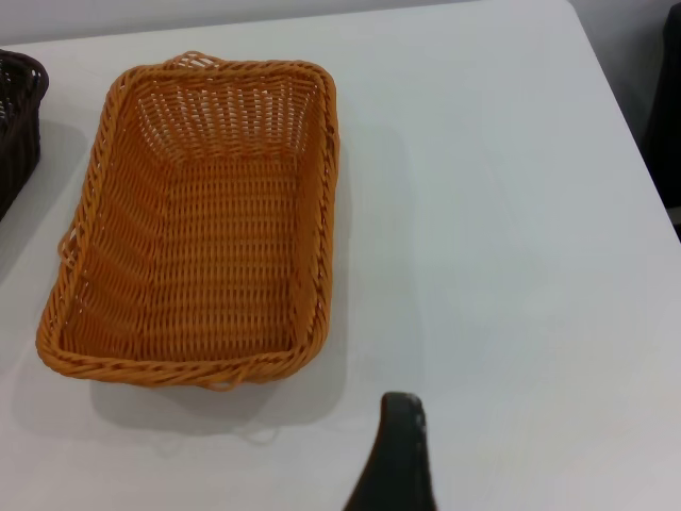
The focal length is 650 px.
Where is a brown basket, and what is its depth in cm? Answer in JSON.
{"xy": [197, 219], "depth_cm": 57.9}
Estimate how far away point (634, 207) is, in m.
0.567
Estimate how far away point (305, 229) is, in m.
0.527
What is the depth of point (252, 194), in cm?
59.1
